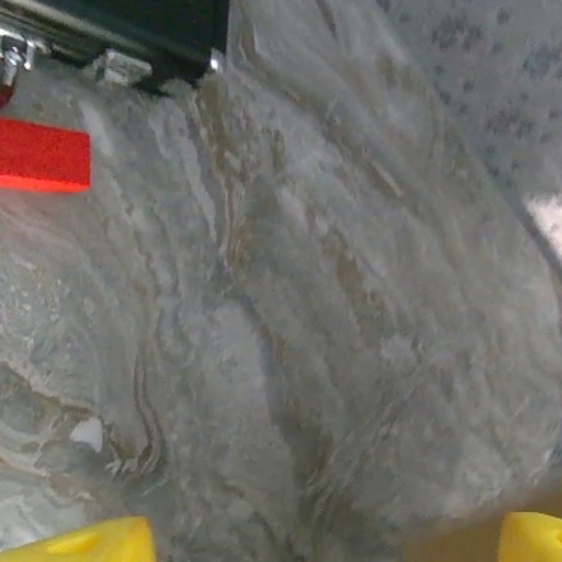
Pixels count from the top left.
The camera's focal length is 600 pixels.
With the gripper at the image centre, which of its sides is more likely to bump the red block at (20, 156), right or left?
left
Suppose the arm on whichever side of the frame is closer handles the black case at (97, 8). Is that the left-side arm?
yes
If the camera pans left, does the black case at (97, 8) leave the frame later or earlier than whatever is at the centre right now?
later
